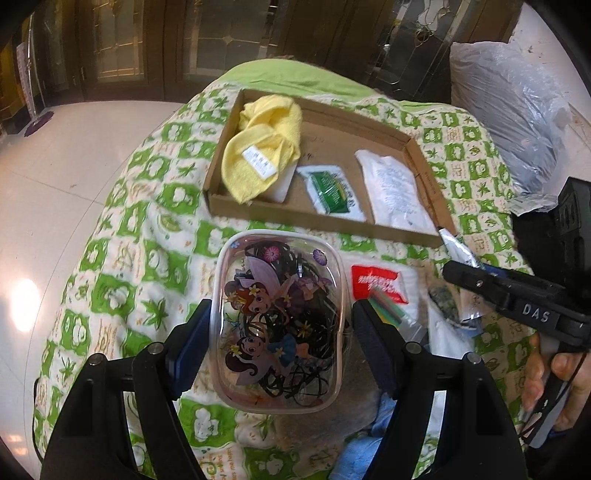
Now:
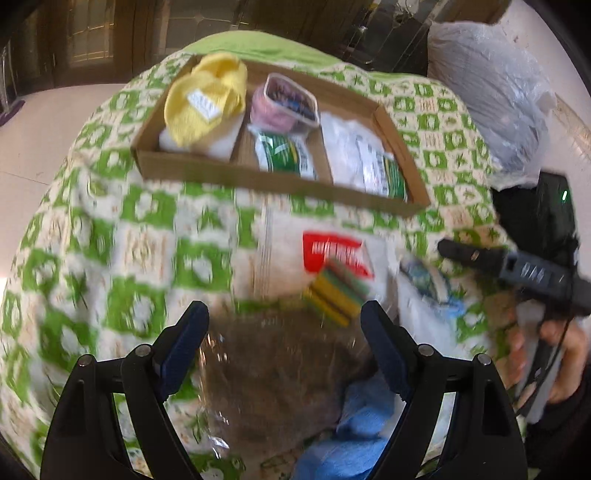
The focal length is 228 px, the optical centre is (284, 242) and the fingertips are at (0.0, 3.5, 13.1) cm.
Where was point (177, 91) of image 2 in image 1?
[232, 147]
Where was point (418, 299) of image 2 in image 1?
[443, 321]
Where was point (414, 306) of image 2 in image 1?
[441, 327]
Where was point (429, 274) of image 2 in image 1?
[452, 299]
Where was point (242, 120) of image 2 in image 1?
[296, 166]
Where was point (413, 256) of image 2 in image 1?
[440, 283]
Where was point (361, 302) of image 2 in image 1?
[397, 323]
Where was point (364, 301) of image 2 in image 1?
[400, 323]
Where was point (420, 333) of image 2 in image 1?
[444, 350]
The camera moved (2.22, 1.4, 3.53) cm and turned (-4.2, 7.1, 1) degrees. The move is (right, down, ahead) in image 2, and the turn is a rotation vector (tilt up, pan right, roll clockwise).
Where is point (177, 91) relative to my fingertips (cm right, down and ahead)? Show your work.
Match in image 1: (232, 147)
Lens distortion: too large to triangulate
Estimated depth ≈ 13.6 cm
Right of the camera ≈ -8.5 cm
Down from the camera ≈ -11.9 cm
From the fingertips = (right, down, depth) − fingertips = (-8.5, -11.9, 13.6) − (0.0, 3.5, 13.1) = (-8.5, -15.4, 0.5) cm
Between the fingers? no
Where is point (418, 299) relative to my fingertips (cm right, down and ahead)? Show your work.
Match in image 1: (443, 321)
Lens distortion: too large to triangulate
Estimated depth ≈ 16.1 cm
Right of the camera ≈ 11.2 cm
Down from the camera ≈ 4.8 cm
From the fingertips = (right, down, depth) − fingertips = (11.2, 4.8, 16.1) − (0.0, 3.5, 13.1) = (11.2, 1.3, 3.0) cm
Between the fingers? no
